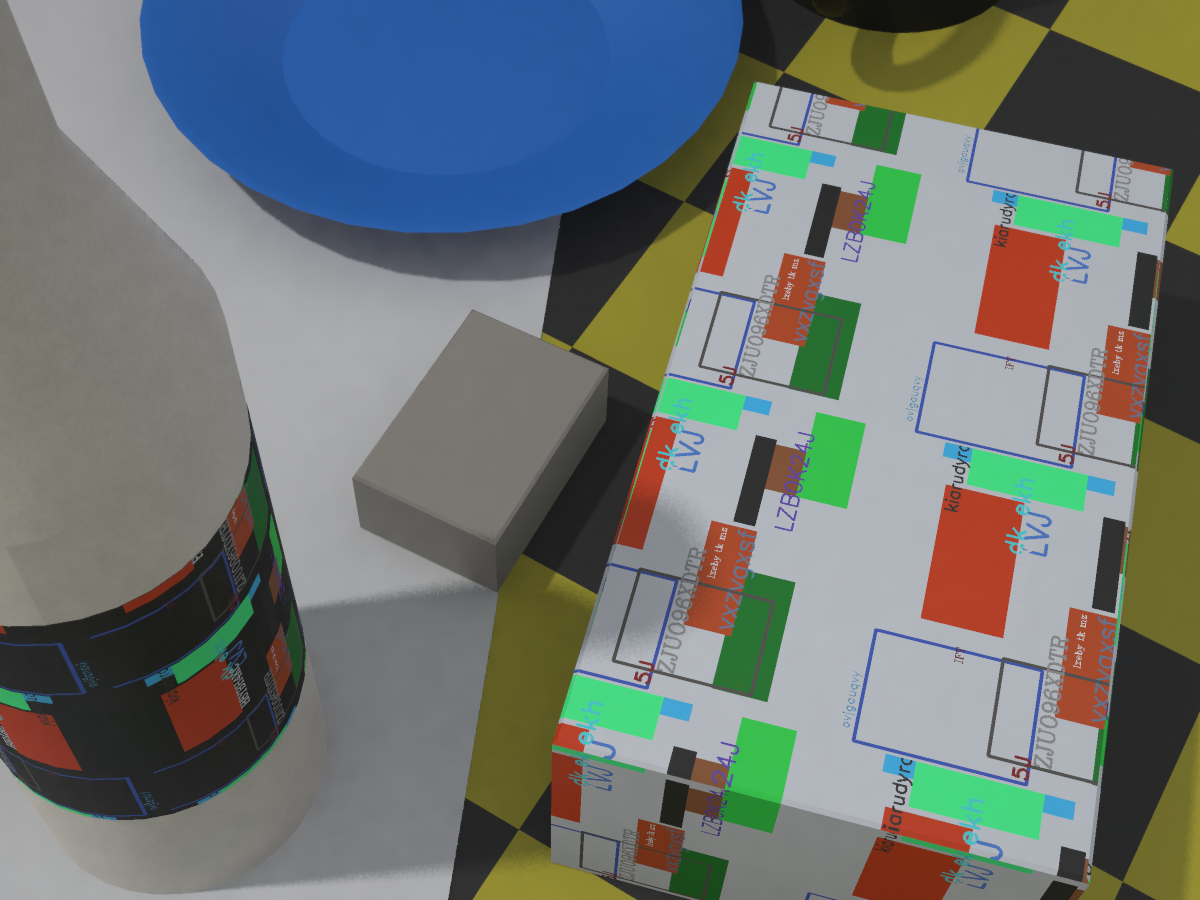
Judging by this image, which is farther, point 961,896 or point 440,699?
point 440,699

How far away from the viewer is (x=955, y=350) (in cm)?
35.5

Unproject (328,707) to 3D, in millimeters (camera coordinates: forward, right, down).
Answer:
(373, -57, 54)

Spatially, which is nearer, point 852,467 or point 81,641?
point 81,641

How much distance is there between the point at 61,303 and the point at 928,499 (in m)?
0.176

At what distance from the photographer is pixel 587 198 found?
0.424 metres

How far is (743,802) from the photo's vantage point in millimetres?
305

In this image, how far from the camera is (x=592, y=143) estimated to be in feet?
1.479

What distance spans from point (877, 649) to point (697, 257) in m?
0.154

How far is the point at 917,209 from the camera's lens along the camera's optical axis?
0.375m

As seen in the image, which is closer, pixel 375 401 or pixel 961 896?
pixel 961 896

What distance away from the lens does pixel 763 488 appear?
0.336 meters

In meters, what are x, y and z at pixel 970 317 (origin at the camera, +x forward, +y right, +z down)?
(0.359, 0.076, -0.027)

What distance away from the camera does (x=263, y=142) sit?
1.451 ft

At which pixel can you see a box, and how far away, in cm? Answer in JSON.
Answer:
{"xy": [875, 525], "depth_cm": 33.2}

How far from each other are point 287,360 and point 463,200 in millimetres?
59

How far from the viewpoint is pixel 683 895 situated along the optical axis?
0.351 meters

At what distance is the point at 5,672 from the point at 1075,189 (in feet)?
0.788
